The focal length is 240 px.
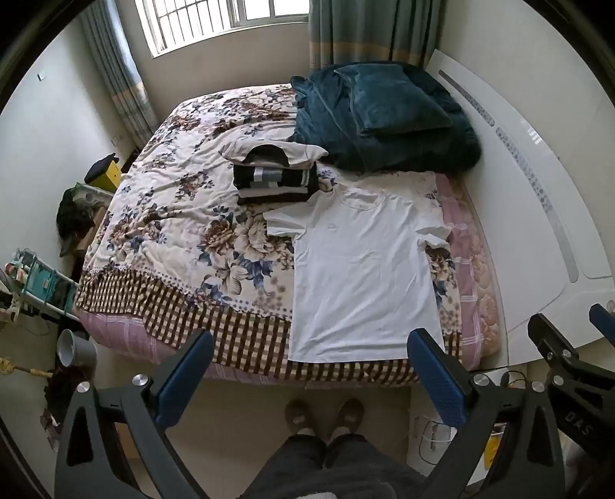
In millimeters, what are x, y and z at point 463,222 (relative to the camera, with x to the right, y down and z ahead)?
(661, -161, 856)

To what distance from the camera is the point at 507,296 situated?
26.42 inches

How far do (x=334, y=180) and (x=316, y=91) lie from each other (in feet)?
2.052

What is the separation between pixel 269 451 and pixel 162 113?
287.6cm

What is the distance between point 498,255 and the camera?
0.742 metres

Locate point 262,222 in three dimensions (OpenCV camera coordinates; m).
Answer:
(-0.176, -0.138, 0.850)

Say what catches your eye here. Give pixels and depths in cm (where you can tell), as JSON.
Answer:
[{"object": "floral cover", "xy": [183, 215], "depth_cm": 85.9}, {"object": "white T-shirt", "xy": [364, 264], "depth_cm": 75.8}, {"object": "white headboard", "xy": [539, 200]}]

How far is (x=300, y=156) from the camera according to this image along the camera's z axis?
2.602ft

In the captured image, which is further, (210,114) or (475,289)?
(210,114)

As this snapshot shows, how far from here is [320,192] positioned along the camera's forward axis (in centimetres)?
89.8

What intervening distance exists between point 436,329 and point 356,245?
391 mm

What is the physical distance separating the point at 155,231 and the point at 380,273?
889mm

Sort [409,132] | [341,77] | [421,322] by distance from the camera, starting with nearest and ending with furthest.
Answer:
[421,322]
[409,132]
[341,77]

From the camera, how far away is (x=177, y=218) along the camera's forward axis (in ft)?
2.801

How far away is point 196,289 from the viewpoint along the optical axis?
2.374 feet

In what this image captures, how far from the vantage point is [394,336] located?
0.641 m

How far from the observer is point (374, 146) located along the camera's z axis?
863 mm

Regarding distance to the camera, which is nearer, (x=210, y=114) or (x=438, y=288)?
(x=438, y=288)
